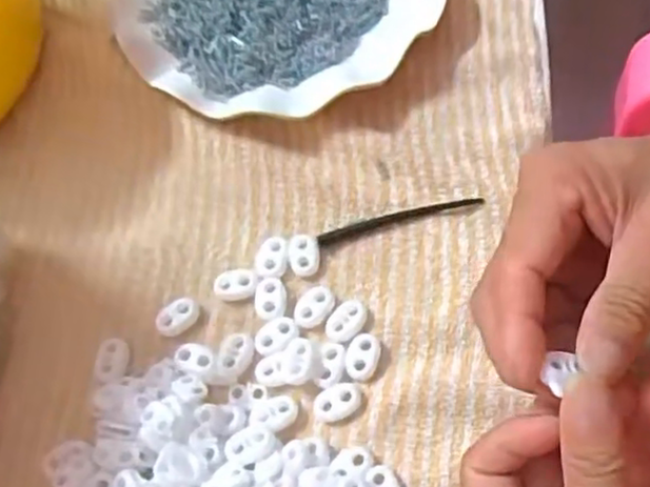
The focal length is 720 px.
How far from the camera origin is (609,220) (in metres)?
0.251

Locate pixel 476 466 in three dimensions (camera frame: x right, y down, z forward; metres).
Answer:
(0.057, 0.084, 0.259)

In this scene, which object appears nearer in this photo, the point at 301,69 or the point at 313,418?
the point at 313,418

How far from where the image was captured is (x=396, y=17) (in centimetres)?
42.0

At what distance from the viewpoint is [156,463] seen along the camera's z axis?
0.329 meters

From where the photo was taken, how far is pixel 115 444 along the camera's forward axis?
0.339 metres

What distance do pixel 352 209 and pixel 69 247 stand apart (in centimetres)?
15.1

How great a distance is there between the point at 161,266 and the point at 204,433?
0.097 m

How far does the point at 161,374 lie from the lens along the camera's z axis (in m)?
0.357

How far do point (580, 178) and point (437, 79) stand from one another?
166mm

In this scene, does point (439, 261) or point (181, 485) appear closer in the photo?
point (181, 485)

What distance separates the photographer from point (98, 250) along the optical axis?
15.83 inches

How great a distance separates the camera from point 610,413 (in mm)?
223

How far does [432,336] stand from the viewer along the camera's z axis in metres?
0.340

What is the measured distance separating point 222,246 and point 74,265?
79 mm

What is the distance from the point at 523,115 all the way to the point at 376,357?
0.158m

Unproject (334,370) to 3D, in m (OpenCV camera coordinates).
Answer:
(0.006, 0.061, 0.341)

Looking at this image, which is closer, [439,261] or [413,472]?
[413,472]

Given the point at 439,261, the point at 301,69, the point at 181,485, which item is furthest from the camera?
the point at 301,69

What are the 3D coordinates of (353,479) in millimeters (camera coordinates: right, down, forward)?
(13, 104, 311)

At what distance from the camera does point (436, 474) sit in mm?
313

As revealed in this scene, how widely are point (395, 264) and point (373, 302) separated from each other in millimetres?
23

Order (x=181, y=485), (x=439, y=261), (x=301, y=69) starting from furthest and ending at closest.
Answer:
(x=301, y=69) → (x=439, y=261) → (x=181, y=485)
